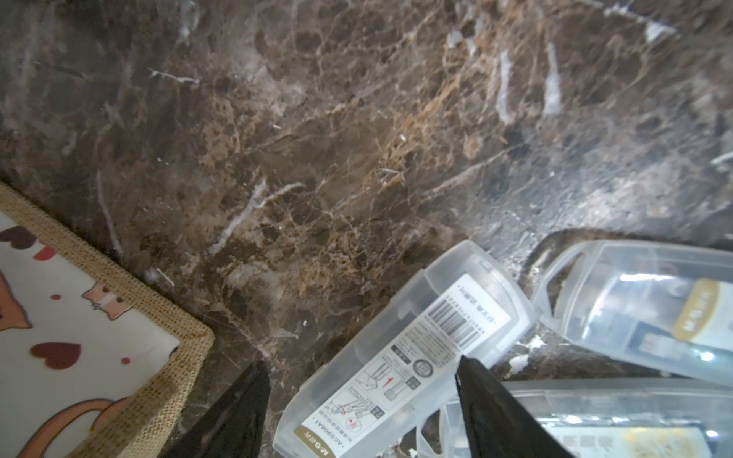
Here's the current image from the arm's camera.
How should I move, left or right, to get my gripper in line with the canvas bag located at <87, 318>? Left.
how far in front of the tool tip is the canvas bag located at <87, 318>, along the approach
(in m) ~0.032 metres.
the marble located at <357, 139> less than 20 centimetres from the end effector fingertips Yes.
